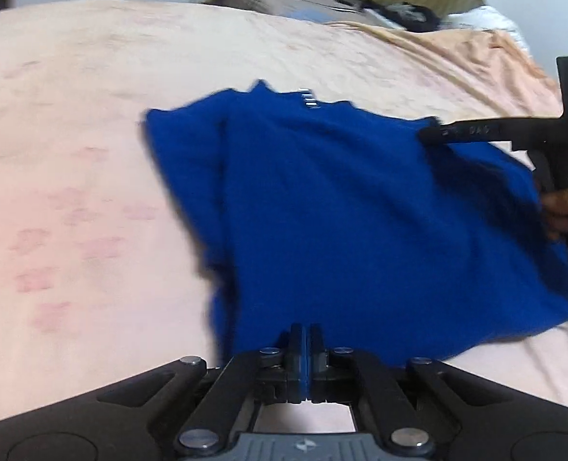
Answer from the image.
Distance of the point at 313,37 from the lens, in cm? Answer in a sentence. I'd say 55.9 centimetres.
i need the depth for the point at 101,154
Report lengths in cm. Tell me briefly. Estimated at 22.5 centimetres.
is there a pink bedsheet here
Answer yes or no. yes
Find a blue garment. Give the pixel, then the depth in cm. 357,225, 22.0 centimetres
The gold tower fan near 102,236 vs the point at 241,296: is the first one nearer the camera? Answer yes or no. I don't see a gold tower fan.
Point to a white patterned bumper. I can't spot any white patterned bumper.
